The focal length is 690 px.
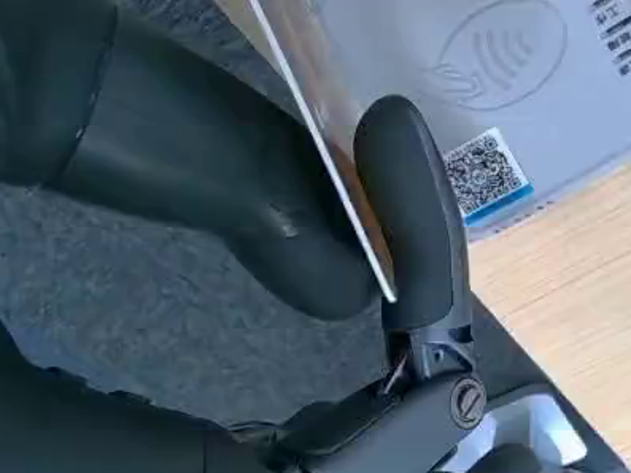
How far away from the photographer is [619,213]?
0.23 m

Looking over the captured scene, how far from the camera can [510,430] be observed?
1.38 metres

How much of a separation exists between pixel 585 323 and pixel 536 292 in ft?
0.10

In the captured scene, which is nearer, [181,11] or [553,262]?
[553,262]

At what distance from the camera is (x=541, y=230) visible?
9.41 inches

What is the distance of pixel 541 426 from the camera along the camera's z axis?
54.89 inches

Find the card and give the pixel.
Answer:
(302, 91)

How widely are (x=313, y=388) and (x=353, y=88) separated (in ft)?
4.15

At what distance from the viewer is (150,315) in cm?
129.5

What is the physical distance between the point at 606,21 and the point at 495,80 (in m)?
0.03

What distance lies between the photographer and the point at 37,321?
131.9cm

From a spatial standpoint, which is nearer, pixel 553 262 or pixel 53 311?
pixel 553 262

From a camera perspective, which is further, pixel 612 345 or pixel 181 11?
pixel 181 11

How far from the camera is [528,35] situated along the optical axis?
0.17 m

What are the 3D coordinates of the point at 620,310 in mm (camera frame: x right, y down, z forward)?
(123, 30, 261)

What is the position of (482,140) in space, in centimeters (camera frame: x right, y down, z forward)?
(4.6, -2.6, 18.6)

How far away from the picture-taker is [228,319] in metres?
1.29

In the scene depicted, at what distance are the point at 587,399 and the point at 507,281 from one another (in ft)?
0.28
